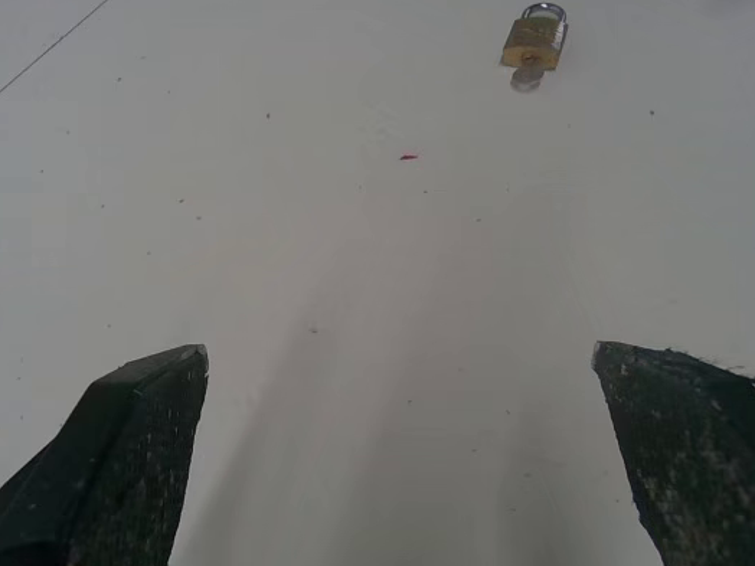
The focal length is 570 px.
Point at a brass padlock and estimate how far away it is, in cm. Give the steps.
Pixel: (535, 42)
Endpoints: (507, 37), (559, 54)
Apparent size = √((559 - 507)² + (54 - 37)²) = 55 px
True size ≈ 2.4 cm
Distance = focal length · true size / apparent size = 570 · 2.4 / 55 = 24.9 cm
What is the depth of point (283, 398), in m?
0.176
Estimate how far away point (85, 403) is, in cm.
7.2
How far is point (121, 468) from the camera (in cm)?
6.7
